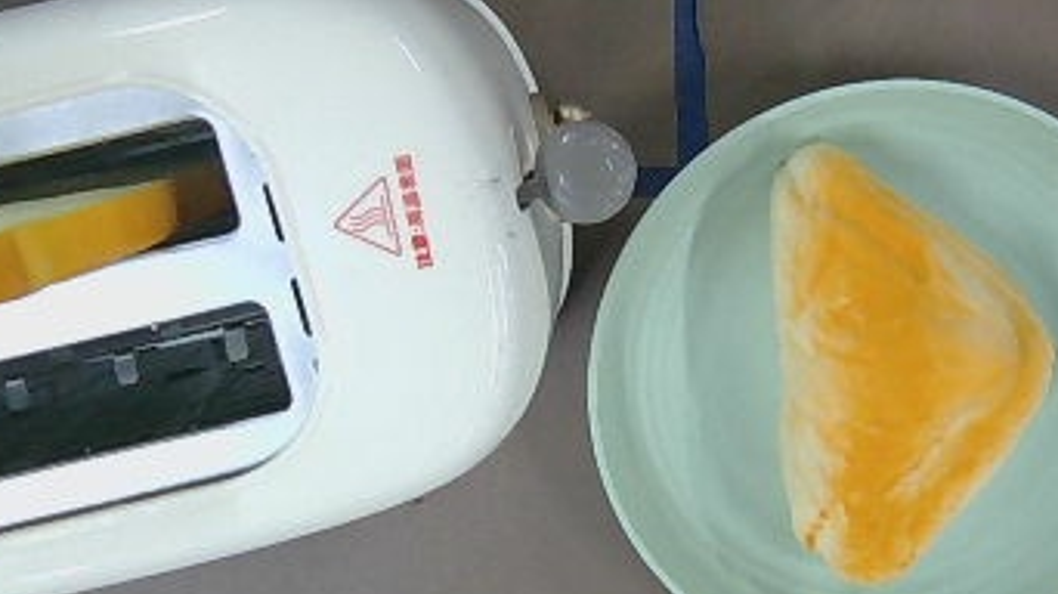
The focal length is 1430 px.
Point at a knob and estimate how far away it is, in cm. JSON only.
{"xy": [589, 180], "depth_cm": 33.5}
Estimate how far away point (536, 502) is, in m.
0.492
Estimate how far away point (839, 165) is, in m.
0.449
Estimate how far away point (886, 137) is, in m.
0.466
